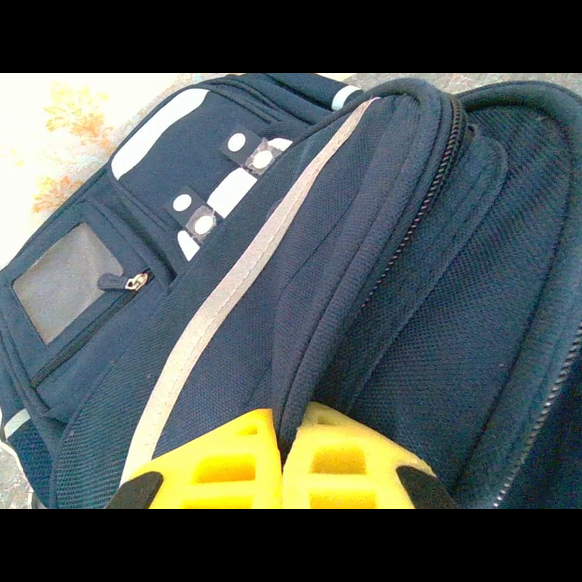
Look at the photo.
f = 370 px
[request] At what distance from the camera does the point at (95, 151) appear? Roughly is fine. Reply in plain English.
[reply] Approximately 35 centimeters.
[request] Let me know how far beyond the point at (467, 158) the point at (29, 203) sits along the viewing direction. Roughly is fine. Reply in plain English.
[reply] 27 centimeters farther.
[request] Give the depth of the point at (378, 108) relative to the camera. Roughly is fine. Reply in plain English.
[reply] Depth: 11 centimeters.
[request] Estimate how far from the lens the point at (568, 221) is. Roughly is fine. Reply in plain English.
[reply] The point at (568, 221) sits about 8 centimeters away.
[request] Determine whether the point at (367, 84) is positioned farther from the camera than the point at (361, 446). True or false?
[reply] True.
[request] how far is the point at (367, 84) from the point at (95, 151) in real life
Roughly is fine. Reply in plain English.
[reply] Just about 29 centimeters.
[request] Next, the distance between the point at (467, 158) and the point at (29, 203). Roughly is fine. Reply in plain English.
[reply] They're about 41 centimeters apart.
